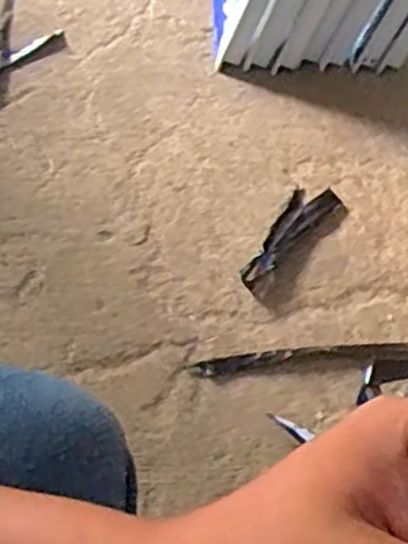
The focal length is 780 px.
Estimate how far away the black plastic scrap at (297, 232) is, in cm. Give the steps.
Edge pixels: (240, 279), (333, 190)
Actual size ≈ 16.4 cm
Size in the image = √((333 - 240)² + (279 - 190)²) = 129 px
Distance from the camera = focal length · actual size / size in the image = 780 · 16.4 / 129 = 99.2 cm
